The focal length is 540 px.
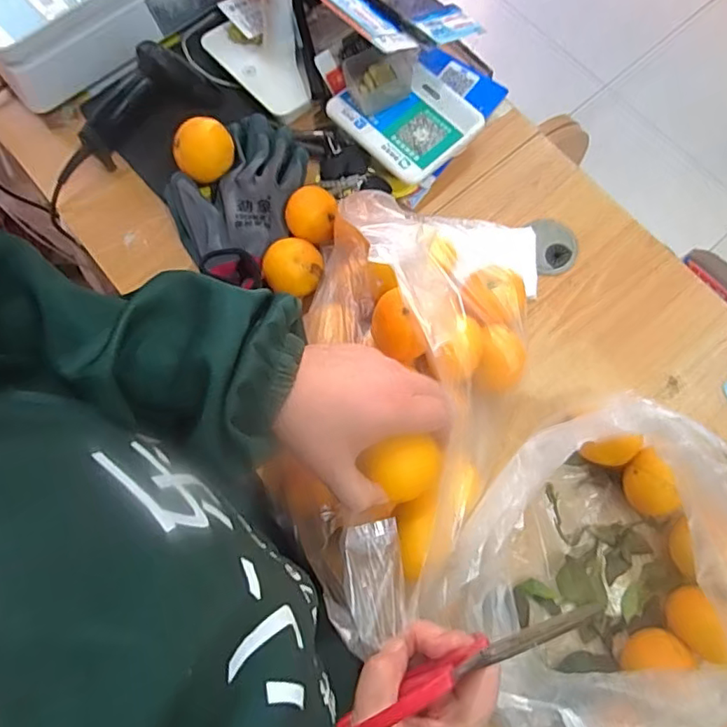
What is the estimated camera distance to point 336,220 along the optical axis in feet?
1.76

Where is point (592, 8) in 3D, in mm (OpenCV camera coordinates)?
(754, -1170, 1654)

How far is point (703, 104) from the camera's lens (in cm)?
154.3

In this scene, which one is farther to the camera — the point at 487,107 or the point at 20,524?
the point at 487,107

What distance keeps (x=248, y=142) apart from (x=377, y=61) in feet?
0.54

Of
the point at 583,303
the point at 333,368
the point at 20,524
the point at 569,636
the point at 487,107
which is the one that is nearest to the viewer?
the point at 20,524

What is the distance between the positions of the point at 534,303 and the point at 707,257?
0.31m

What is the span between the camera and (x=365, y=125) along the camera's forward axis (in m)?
0.57

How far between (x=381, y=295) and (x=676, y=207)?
4.725ft

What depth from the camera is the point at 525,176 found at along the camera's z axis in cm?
58.5

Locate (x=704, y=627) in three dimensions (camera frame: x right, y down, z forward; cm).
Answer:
(27.2, 21.0, 41.9)

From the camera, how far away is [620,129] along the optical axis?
1570mm

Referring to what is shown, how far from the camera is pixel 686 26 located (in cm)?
159.8

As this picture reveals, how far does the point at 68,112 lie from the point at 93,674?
658mm

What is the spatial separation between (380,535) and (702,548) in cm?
25.3

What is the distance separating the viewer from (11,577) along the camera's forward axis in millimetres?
184

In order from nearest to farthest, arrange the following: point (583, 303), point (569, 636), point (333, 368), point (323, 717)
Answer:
point (323, 717) → point (333, 368) → point (569, 636) → point (583, 303)

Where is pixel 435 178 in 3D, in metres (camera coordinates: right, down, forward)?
(0.080, -0.206, 0.586)

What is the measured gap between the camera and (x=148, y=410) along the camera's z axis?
35.8cm

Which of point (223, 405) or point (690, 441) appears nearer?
point (223, 405)

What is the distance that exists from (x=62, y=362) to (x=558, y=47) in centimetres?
183.7

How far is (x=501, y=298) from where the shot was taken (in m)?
0.50

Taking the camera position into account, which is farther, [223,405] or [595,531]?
[595,531]
